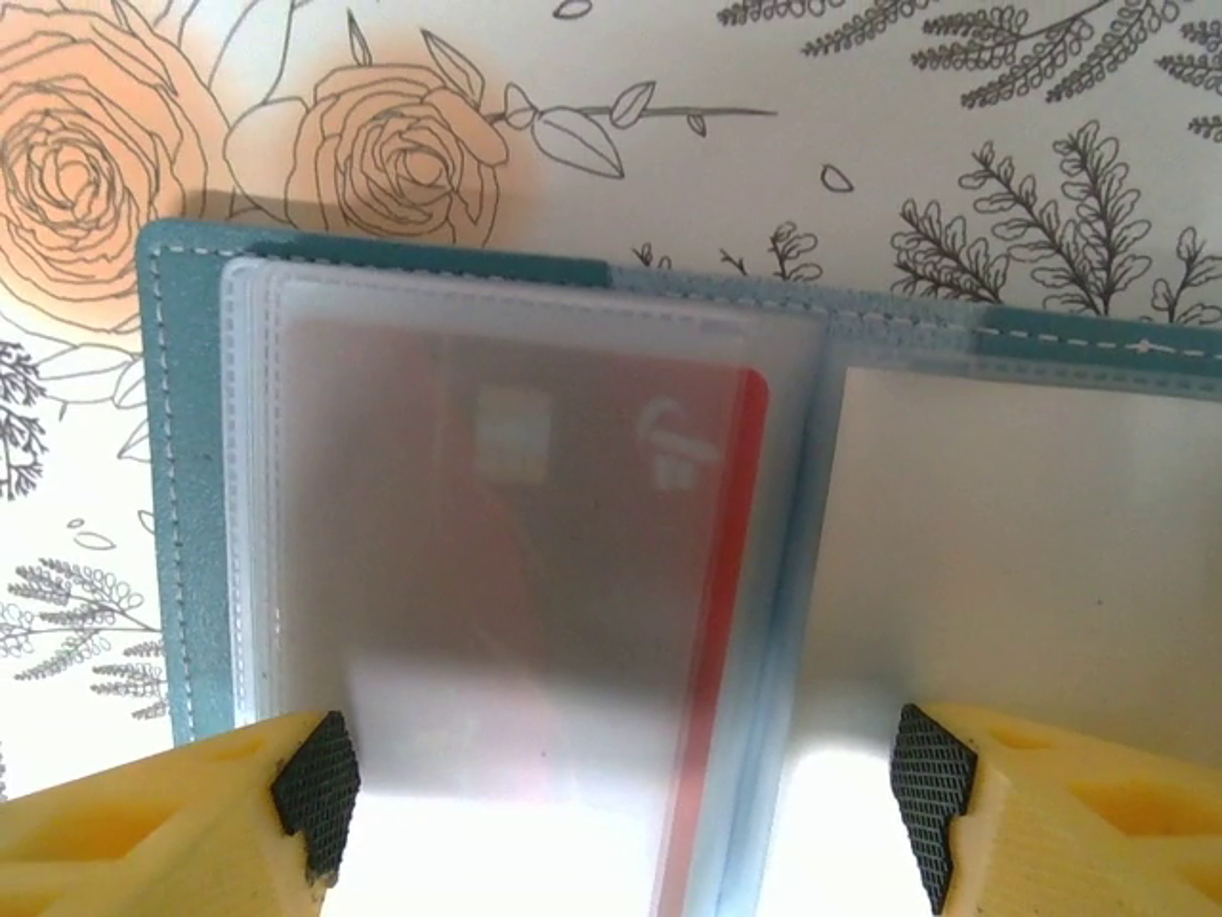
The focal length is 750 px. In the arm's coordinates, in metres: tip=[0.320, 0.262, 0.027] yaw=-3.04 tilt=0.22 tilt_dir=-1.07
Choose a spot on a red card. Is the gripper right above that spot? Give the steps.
Red card: at (573, 574)
Where the gripper would land: (626, 742)
Offset right in the picture ≈ -0.006 m
Offset up in the picture ≈ 0.024 m
Picture right, in the arm's axes = (cos(yaw), sin(yaw)) = (cos(-3.04), sin(-3.04)) = (-0.995, -0.101)
Picture up, in the arm's axes = (-sin(yaw), cos(yaw)) = (0.101, -0.995)
Move = offset right × picture right + offset up × picture up = -0.006 × (-0.995, -0.101) + 0.024 × (0.101, -0.995) = (0.008, -0.023) m
New position = tip + move = (0.320, 0.262) + (0.008, -0.023) = (0.328, 0.239) m
Length of the move = √(0.008² + (-0.023)²) = 0.024 m
Lined up (within 0.02 m)? 0.024 ≥ 0.02, so no
